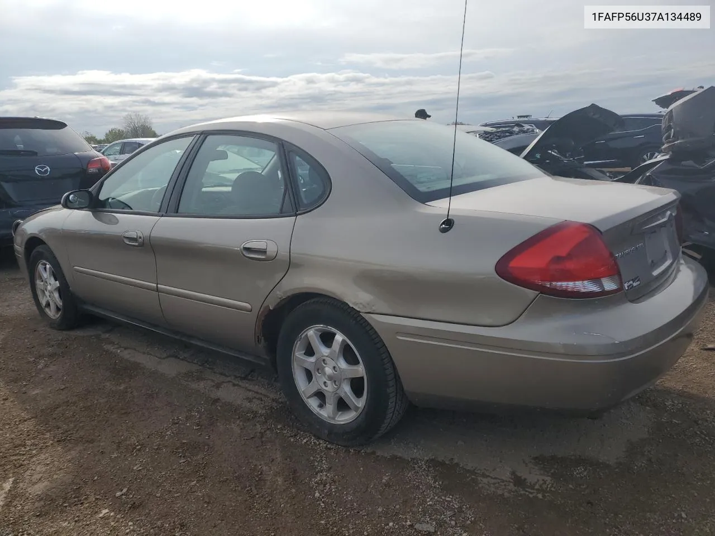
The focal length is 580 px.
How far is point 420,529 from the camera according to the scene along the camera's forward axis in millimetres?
2139

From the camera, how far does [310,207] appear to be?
8.77 feet

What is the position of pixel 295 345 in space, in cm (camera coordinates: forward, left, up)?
(276, 29, -37)

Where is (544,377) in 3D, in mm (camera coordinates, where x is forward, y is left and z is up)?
(2074, -671, -394)

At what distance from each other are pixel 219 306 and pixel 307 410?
0.72 meters

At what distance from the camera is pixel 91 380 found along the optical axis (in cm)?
355

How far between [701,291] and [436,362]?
4.12 ft

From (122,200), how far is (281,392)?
165 centimetres

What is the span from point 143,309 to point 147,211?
2.00 ft

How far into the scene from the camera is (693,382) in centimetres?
318

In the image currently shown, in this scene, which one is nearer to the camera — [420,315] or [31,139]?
[420,315]

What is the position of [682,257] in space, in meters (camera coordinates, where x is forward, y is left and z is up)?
(2.77, -1.56, 0.05)

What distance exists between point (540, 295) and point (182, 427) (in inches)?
75.4

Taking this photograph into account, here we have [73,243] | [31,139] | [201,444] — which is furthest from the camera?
[31,139]

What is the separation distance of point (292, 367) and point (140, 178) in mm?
1753

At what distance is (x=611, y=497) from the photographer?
89.0 inches

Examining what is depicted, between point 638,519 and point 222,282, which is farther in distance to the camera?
point 222,282

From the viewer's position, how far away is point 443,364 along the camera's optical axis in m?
2.26

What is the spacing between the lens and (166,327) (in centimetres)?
351

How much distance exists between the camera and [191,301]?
3.19 metres

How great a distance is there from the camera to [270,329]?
114 inches

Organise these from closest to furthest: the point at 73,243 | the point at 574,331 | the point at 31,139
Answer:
the point at 574,331
the point at 73,243
the point at 31,139
